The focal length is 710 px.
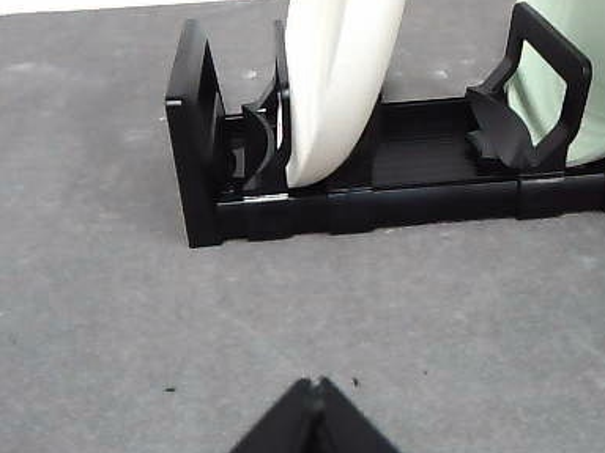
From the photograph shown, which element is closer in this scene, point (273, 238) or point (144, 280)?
point (144, 280)

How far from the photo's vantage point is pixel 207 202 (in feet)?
1.14

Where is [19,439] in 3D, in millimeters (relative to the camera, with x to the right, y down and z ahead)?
(-104, 79, 262)

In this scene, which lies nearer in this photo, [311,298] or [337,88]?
[337,88]

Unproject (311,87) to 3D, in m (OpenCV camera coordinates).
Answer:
(0.004, -0.070, 0.362)

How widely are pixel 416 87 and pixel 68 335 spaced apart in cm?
31.2

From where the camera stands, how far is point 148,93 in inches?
20.74

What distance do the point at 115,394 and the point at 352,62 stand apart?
15.8 cm

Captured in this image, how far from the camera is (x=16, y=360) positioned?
29.8 cm

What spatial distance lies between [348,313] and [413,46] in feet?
1.09

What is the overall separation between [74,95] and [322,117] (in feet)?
0.97

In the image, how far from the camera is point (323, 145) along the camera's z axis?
0.31 meters

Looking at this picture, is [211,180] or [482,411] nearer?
[482,411]

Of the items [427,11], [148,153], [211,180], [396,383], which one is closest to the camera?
[396,383]

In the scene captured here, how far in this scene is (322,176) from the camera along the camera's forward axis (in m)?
0.33

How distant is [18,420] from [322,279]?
0.14 m

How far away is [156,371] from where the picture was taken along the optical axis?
0.945ft

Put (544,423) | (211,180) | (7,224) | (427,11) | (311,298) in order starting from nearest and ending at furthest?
(544,423) → (311,298) → (211,180) → (7,224) → (427,11)

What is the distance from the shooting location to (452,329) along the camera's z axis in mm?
299

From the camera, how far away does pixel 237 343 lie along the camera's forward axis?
29.9cm

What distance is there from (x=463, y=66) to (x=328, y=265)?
265 millimetres

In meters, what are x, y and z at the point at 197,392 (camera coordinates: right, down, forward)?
(-0.041, 0.065, 0.277)

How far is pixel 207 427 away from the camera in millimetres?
263
